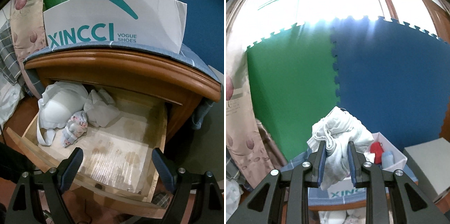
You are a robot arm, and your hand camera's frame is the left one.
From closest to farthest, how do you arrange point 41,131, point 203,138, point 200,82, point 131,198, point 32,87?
point 200,82, point 131,198, point 203,138, point 41,131, point 32,87

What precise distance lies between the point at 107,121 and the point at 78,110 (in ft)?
0.32

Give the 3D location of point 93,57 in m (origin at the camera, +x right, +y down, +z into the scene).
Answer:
(-0.030, -0.085, 0.149)

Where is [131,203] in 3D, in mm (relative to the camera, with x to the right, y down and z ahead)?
(23, 114, 93)

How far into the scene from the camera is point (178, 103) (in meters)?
0.18

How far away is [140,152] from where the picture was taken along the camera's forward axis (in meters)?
0.26

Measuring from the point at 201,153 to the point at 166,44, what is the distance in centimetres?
29.4

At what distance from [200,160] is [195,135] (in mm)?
106

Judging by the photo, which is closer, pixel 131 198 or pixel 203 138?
pixel 131 198

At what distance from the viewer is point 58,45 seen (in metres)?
0.19

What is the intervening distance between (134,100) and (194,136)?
0.26 metres

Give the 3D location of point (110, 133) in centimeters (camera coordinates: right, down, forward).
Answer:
(-0.5, 6.1, 29.8)

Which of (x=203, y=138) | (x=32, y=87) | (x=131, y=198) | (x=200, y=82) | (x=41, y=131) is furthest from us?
(x=32, y=87)

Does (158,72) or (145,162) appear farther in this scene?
(145,162)

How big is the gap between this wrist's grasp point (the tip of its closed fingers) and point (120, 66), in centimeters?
11.1

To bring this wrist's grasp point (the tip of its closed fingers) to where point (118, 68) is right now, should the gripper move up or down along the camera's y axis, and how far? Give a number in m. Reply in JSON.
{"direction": "up", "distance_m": 0.108}

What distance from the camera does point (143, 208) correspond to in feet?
0.28

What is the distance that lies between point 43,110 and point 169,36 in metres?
0.36

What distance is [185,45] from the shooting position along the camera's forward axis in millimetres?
258

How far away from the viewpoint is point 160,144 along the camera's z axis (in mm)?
204

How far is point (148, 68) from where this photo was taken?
128 millimetres

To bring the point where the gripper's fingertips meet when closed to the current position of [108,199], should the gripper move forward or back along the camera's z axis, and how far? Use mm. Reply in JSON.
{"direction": "back", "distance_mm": 27}

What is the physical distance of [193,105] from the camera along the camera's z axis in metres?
0.16

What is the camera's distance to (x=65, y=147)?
27.5 centimetres

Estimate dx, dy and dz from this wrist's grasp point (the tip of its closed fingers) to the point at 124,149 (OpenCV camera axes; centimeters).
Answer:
(2.5, 5.3, 14.0)

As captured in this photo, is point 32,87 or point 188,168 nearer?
point 188,168

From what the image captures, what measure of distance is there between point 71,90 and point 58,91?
0.139ft
